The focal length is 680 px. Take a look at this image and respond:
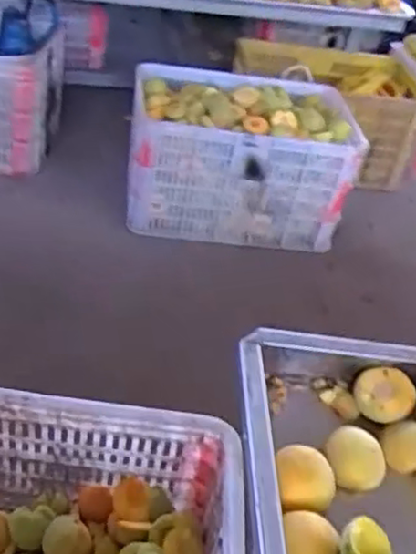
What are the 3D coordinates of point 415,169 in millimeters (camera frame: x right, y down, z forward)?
(683, -352, 2270)

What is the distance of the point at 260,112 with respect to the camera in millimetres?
1613

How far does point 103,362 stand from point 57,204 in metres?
0.44

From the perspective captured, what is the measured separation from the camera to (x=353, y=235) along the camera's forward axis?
2.02 m

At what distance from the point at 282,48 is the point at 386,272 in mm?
935

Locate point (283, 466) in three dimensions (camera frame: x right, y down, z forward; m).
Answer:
(0.070, 0.177, 0.629)

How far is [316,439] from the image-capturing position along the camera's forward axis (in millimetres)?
689

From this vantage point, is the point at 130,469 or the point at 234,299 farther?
the point at 234,299

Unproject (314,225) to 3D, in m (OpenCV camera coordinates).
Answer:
(0.269, -0.130, 1.736)

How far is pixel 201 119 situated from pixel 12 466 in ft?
3.09

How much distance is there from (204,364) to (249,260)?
1.018 ft

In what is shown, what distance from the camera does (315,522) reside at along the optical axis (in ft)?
1.94

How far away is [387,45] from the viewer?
2.37 meters

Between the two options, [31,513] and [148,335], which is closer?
[31,513]

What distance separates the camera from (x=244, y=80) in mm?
1775

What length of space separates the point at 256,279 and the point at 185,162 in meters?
0.35

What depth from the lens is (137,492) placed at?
895 millimetres

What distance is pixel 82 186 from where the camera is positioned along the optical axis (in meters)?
1.81

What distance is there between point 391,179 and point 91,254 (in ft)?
3.27

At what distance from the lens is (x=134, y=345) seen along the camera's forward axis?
1.82 metres

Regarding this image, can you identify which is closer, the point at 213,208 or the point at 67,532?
the point at 67,532
